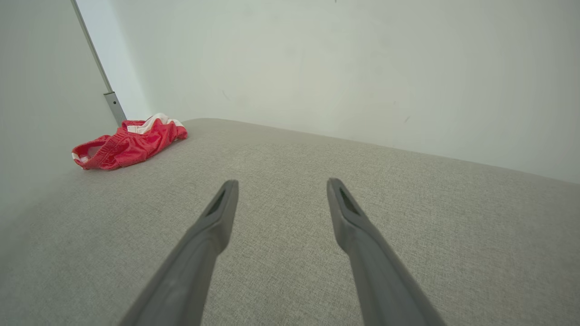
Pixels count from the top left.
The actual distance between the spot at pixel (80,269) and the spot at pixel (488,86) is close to 67.1 centimeters.
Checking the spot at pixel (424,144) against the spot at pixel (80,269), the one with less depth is the spot at pixel (80,269).
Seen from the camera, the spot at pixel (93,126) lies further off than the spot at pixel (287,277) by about 77.5 centimeters.
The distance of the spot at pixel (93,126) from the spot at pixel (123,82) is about 23.5 centimeters.
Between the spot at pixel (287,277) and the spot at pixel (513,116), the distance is 51.7 centimeters.
